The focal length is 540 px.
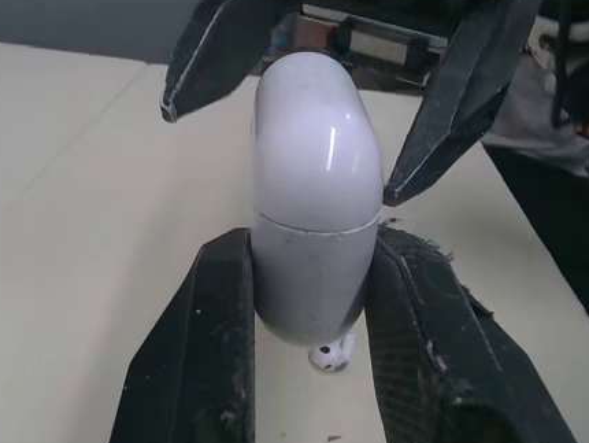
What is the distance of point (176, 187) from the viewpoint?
382mm

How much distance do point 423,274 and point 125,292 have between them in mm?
239

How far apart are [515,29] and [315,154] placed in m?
0.080

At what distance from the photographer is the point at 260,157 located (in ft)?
0.263

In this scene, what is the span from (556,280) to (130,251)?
265 mm

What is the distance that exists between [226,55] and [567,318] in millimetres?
274

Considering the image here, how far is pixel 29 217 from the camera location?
13.03 inches

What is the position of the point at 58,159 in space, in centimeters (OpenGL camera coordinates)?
(-17.7, 4.6, -39.5)

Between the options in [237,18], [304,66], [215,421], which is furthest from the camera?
[237,18]

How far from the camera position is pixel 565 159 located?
0.969 m

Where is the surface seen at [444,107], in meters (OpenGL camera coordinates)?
(0.031, 0.024, -0.112)

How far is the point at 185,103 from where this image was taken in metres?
0.123

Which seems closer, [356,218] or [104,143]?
[356,218]

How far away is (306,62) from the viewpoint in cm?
9.0

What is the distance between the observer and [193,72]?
124mm

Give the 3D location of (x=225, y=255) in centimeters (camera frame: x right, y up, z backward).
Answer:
(-1.0, -0.5, -8.1)

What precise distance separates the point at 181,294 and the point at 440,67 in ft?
0.266

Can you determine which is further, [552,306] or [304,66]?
[552,306]

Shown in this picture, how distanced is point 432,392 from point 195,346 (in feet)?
0.092

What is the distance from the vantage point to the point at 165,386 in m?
0.062

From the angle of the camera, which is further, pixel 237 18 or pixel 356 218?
pixel 237 18

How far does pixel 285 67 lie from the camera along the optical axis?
0.293 ft

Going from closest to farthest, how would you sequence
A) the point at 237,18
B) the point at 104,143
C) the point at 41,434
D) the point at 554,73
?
the point at 237,18
the point at 41,434
the point at 554,73
the point at 104,143
